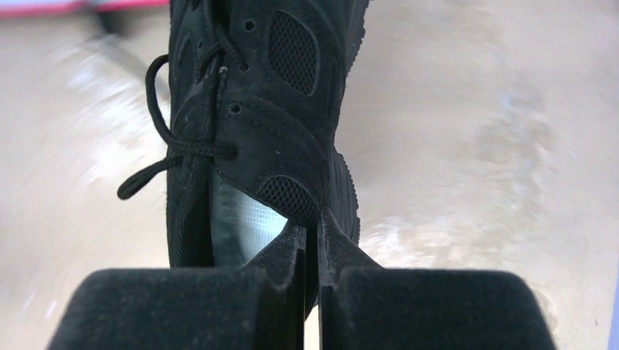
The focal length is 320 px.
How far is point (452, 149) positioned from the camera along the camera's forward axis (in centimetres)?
32.8

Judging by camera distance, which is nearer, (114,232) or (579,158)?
(114,232)

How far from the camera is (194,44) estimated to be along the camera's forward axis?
137mm

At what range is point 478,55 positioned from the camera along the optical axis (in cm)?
31.7

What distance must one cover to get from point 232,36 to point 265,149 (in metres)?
0.050

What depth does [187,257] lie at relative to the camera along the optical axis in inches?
5.46

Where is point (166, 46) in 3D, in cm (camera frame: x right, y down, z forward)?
(-13.9, -12.5, 29.3)

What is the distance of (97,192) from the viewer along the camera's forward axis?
306mm

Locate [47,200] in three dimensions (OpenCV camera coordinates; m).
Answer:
(-0.260, 0.019, 0.303)

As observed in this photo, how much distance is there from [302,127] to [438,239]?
0.877ft

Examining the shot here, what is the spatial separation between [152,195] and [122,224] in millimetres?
43

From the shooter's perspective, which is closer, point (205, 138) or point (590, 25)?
point (205, 138)

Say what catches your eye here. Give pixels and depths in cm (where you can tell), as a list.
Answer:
- laces [189,146]
- shoe [292,109]: 12.8 cm
- pale inner sole [235,219]: 13.7 cm

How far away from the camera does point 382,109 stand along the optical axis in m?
0.317

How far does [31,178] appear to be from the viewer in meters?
0.300

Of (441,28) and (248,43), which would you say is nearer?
(248,43)

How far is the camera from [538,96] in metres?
0.328

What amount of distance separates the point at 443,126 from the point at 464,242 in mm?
128
